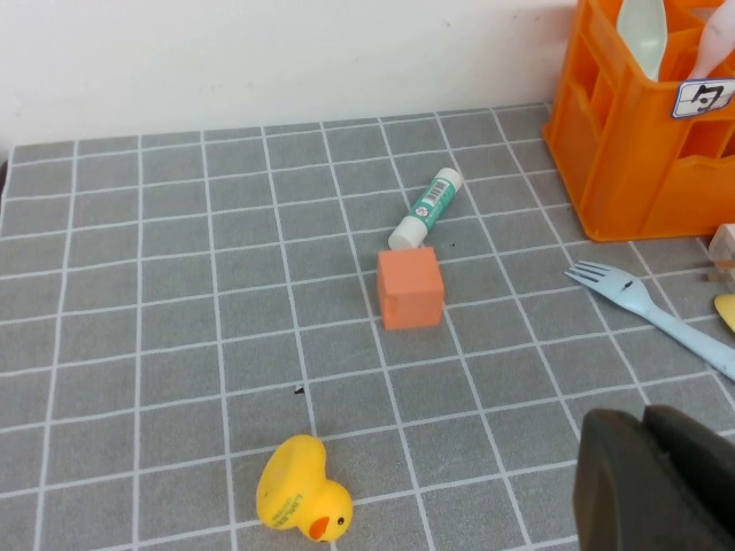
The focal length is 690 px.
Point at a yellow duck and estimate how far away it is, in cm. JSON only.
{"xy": [300, 487], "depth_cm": 33.7}
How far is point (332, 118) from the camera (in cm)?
60.7
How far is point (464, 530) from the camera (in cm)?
36.5
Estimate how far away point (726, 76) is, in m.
0.44
